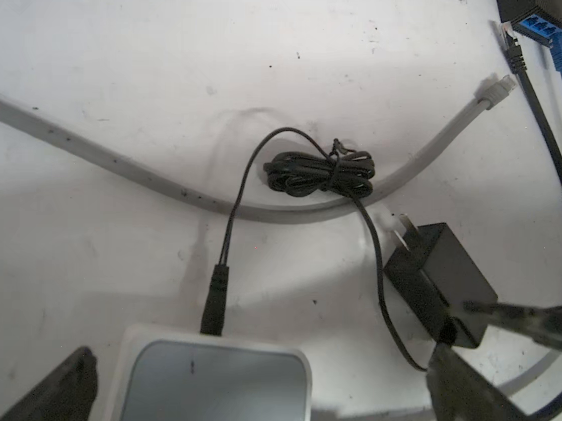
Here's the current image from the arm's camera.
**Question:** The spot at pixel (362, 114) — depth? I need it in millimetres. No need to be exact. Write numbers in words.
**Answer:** Two hundred four millimetres

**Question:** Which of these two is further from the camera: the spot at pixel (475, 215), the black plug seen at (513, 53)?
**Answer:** The black plug seen at (513, 53)

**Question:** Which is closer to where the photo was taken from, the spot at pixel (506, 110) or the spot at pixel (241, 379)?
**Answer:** The spot at pixel (241, 379)

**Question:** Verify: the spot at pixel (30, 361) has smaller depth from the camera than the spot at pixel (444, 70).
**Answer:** Yes

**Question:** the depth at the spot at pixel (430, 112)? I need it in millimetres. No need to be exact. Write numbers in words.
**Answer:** Two hundred thirty-seven millimetres

